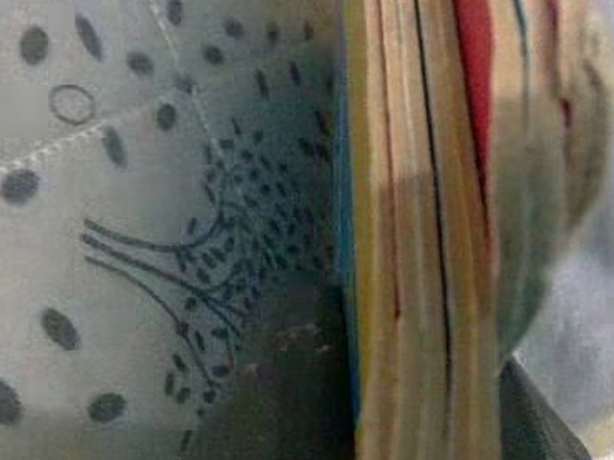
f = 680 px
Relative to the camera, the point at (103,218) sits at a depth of 10.5 cm.
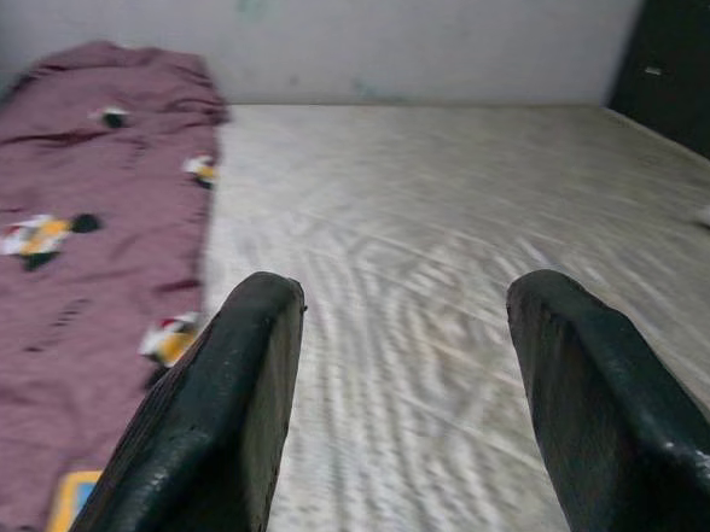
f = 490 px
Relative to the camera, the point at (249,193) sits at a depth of 93.6 cm.
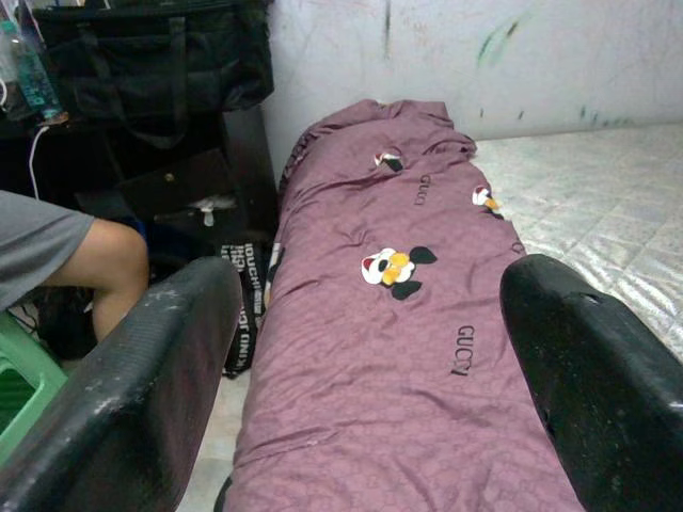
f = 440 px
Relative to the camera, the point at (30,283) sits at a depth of 74.1 cm.
